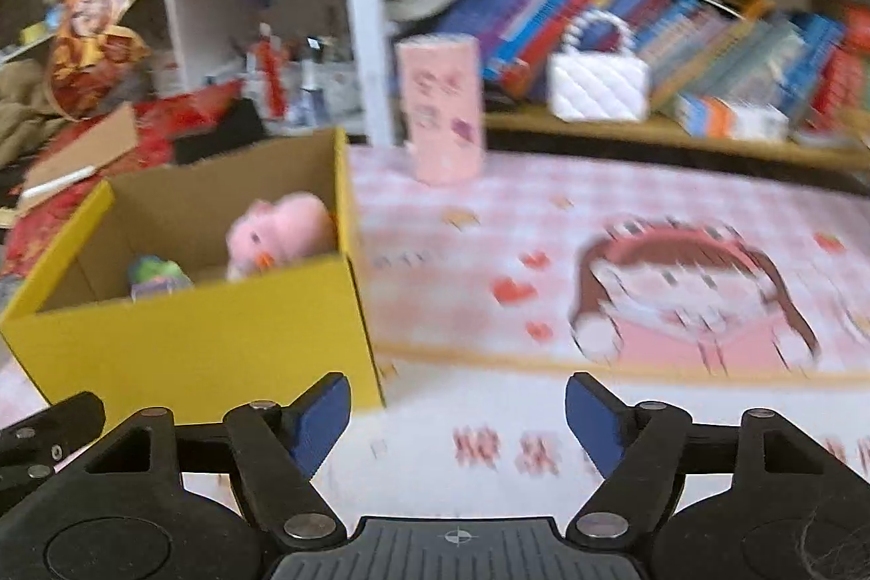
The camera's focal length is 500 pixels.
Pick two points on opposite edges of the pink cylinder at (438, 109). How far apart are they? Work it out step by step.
Physical span ≈ 8.6 cm
Edges: (404, 113), (482, 106)
Apparent span = √((482 - 404)² + (113 - 106)²) = 78 px
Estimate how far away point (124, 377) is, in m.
0.246
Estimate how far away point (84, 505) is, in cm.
4.9
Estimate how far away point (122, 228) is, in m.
0.394
